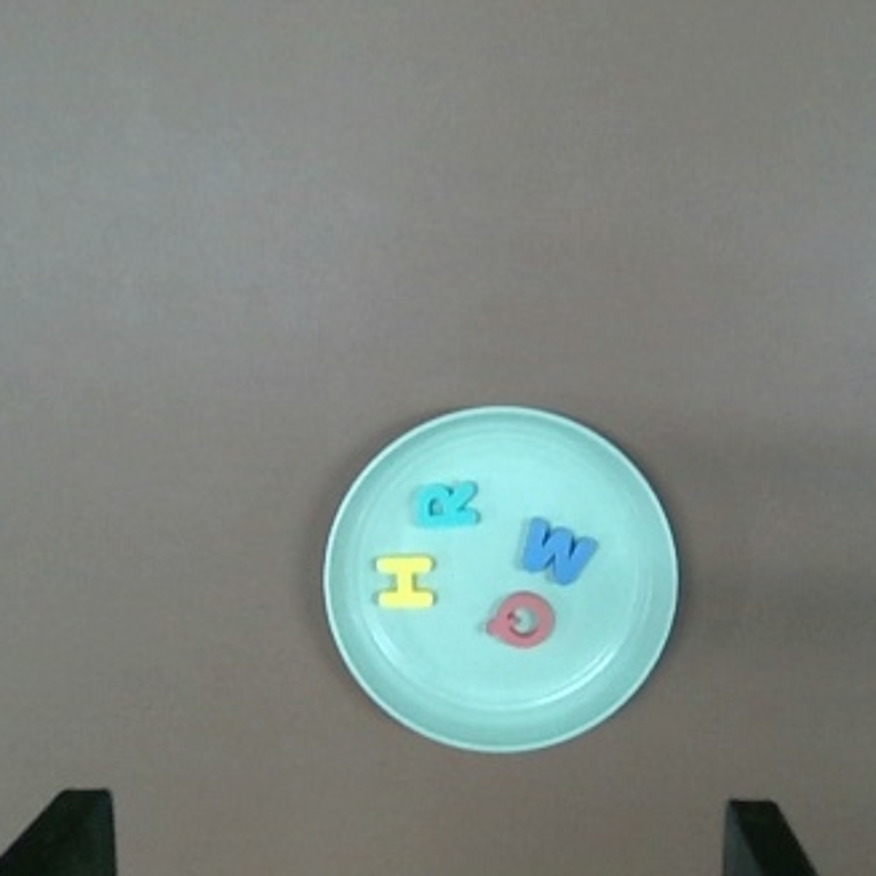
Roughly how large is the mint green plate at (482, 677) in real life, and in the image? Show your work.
True size ≈ 20.0 cm
Edge pixels: (379, 702), (624, 456)
Size in pixels = √((624 − 379)² + (702 − 456)²) = 347 px
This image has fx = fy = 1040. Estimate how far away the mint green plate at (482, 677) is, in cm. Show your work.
Distance = focal length × true size ÷ size in pixels = 1040 × 20.0 ÷ 347 = 59.9 cm
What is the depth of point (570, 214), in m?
0.586
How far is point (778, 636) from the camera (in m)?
0.618
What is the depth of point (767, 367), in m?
0.598
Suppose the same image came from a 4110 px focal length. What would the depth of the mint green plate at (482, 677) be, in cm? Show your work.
Distance = focal length × true size ÷ size in pixels = 4110 × 20.0 ÷ 347 = 236.9 cm
